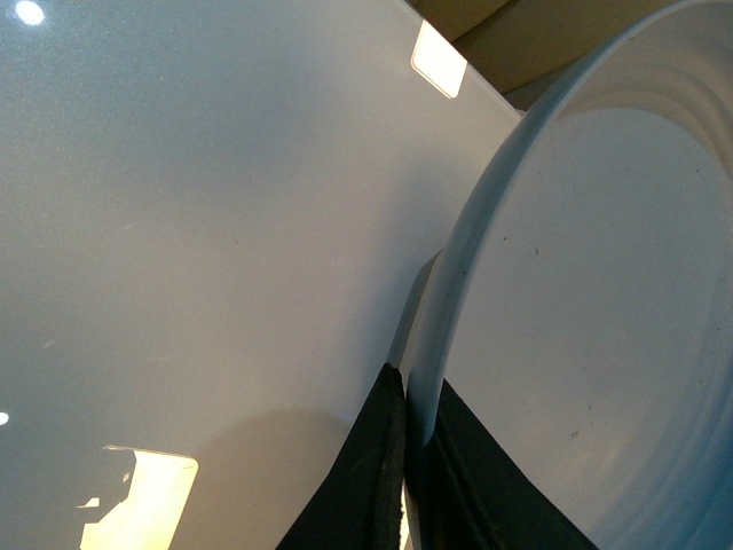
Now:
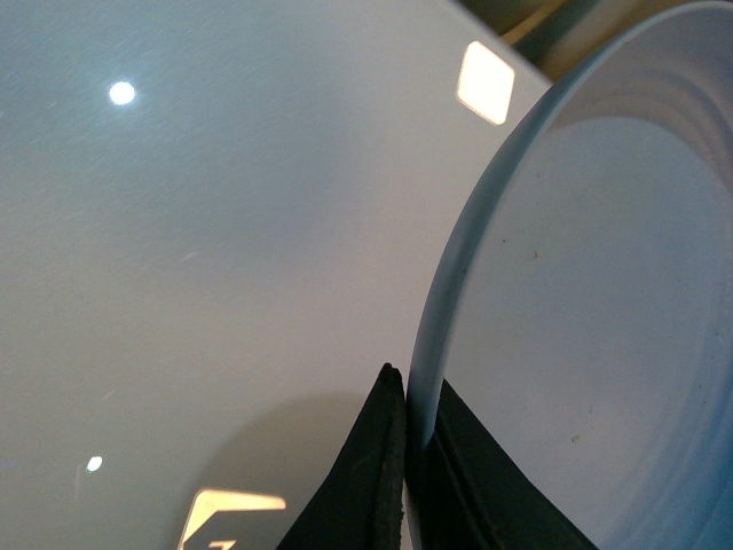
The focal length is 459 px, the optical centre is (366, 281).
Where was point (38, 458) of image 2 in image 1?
out of view
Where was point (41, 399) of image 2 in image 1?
out of view
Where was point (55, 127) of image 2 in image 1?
out of view
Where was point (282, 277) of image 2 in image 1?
out of view
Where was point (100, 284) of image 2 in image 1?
out of view
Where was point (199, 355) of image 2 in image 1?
out of view
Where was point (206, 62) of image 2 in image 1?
out of view
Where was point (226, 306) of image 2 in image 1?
out of view
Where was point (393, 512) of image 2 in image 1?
on the gripper
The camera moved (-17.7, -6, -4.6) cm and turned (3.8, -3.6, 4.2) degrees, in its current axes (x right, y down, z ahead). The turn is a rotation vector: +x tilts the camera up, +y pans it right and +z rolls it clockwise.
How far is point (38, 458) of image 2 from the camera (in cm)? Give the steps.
Same point in image 1: out of view, so can't triangulate
Estimated depth: about 24.5 cm
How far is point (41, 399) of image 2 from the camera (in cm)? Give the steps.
Same point in image 1: out of view, so can't triangulate
Estimated depth: about 24.9 cm
